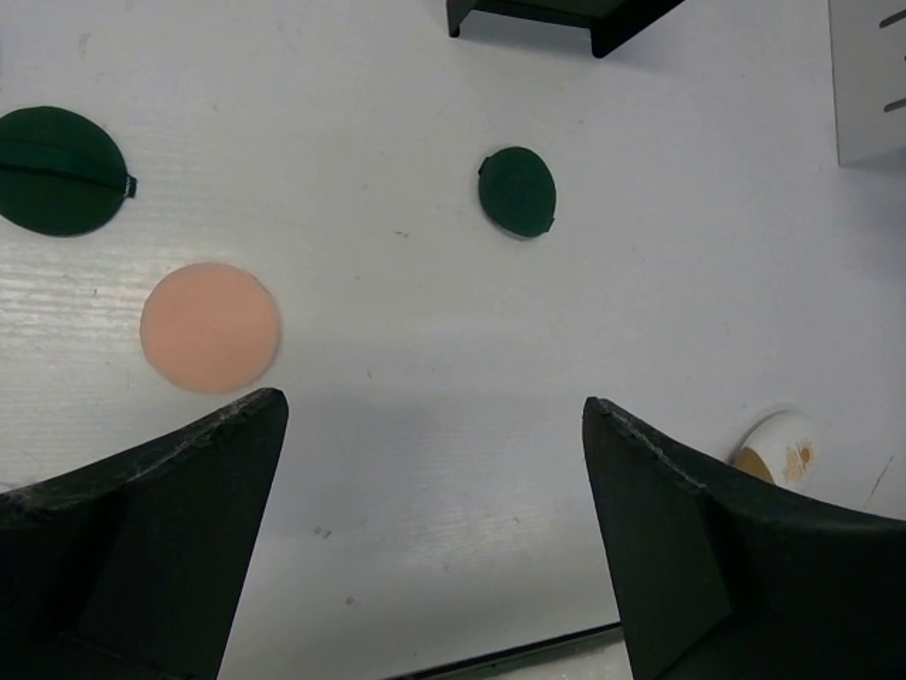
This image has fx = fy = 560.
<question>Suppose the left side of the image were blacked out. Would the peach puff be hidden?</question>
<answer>yes</answer>
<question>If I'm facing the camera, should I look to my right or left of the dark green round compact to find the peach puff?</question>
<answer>right</answer>
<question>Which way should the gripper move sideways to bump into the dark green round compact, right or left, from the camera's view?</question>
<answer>right</answer>
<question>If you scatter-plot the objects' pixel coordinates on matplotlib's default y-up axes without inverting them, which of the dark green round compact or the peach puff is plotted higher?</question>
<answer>the peach puff</answer>
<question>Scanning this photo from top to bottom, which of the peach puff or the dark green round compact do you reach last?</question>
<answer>the peach puff</answer>
